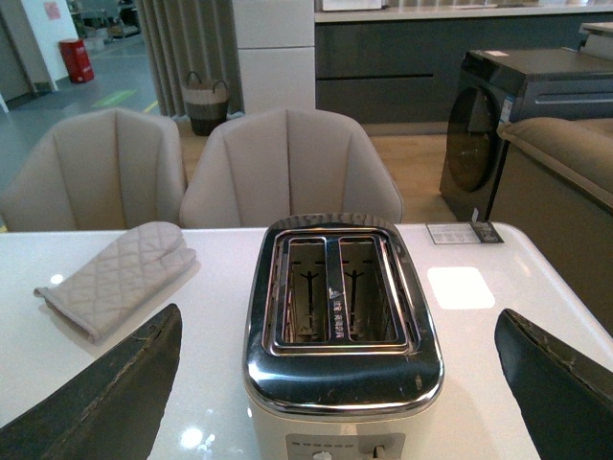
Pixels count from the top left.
| the spot at (229, 138) range from camera | 87.6 centimeters |
| estimated 3D distance, the spot at (567, 143) to the spot at (522, 138) | 24.0 centimeters |
| deeper of the spot at (567, 143) and the spot at (586, 394) | the spot at (567, 143) |
| the spot at (522, 138) z-depth | 154.1 centimeters |
| lens-to-spot at (98, 317) distance | 53.3 centimeters |
| distance from camera to the spot at (35, 365) | 50.8 centimeters |
| real distance the spot at (35, 365) to the spot at (229, 138) | 57.3 centimeters |
